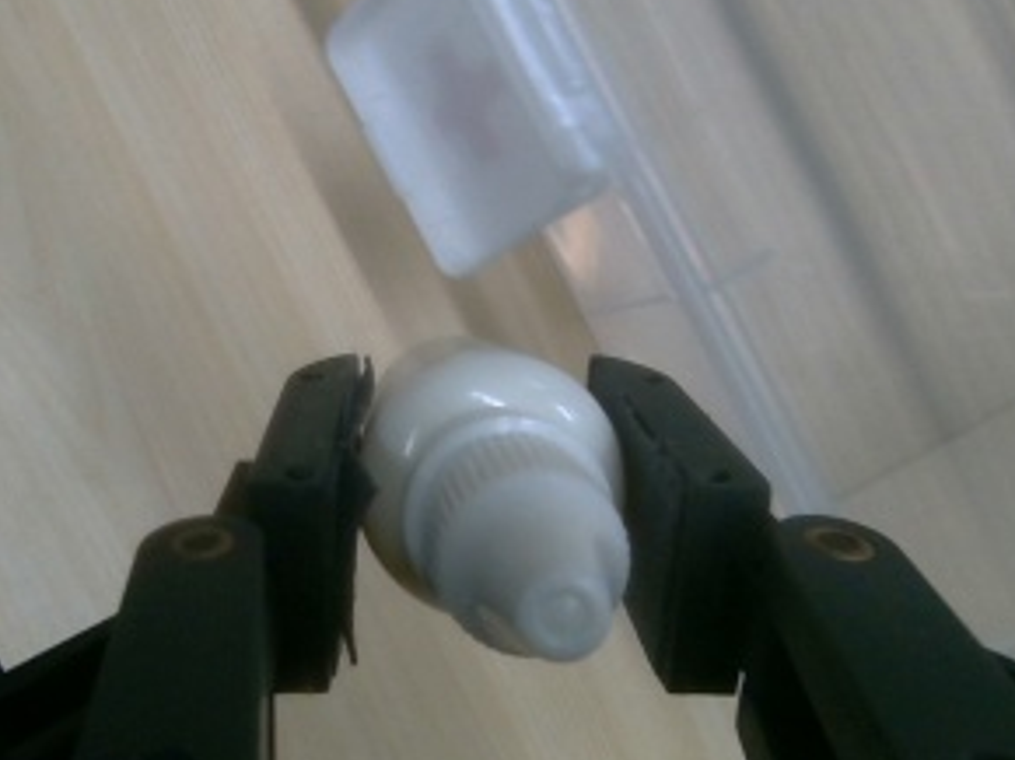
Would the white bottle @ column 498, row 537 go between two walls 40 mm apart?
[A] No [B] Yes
B

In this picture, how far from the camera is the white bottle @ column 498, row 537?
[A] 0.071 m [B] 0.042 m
A

